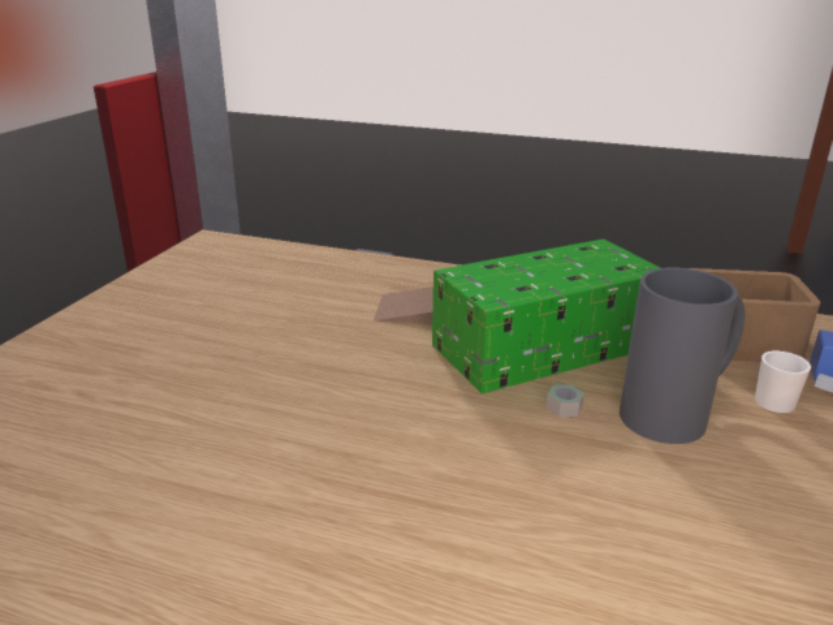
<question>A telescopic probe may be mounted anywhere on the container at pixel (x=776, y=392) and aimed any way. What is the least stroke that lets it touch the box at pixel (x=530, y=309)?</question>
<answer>95 mm.</answer>
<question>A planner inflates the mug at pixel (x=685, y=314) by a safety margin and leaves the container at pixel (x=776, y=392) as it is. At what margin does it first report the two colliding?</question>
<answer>23 mm.</answer>
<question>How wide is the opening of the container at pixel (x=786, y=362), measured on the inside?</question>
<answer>31 mm.</answer>
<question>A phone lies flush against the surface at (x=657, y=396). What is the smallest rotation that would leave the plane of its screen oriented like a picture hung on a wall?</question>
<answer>0 degrees.</answer>
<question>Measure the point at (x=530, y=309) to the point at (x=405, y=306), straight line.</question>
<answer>177 mm.</answer>
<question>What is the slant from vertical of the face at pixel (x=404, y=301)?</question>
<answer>77 degrees.</answer>
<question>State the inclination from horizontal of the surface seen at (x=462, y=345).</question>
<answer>90 degrees.</answer>
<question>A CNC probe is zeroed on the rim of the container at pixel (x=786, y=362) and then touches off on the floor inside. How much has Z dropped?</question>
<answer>33 mm.</answer>
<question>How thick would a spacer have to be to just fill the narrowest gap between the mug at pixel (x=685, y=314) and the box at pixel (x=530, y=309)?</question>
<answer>56 mm.</answer>
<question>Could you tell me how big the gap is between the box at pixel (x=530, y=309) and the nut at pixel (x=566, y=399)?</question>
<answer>30 mm.</answer>
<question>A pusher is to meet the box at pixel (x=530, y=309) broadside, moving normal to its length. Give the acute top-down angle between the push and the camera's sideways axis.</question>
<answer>64 degrees.</answer>
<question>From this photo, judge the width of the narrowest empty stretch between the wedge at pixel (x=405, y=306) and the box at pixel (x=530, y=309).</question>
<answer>34 mm.</answer>
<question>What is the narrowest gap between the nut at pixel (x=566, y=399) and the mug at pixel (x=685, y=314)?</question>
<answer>28 mm.</answer>
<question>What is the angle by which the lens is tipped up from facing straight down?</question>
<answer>63 degrees.</answer>
